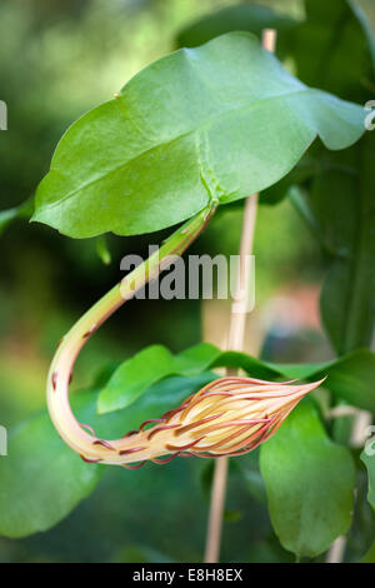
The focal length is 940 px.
**Question:** What depth would a depth sensor at the camera report for the bamboo stake at [235, 344], in cm?
**Answer:** 58.0 centimeters

**Question:** What depth would a depth sensor at the camera report for pixel [214, 423], in cm?
**Answer:** 44.4 centimeters

**Question:** What depth would a depth sensor at the camera report for the curved flower stem at [83, 335], in cm?
**Answer:** 46.6 centimeters

**Question:** What depth would a depth sensor at the camera report for the epiphyllum flower bud at [183, 424], in cm?
**Answer:** 45.1 centimeters

**Question:** What depth would a depth sensor at the camera report for the green leaf at [188, 140], in cm?
**Answer:** 46.9 centimeters

**Question:** What depth would a depth sensor at the camera report for pixel [6, 459], in cm?
**Answer:** 54.6 centimeters

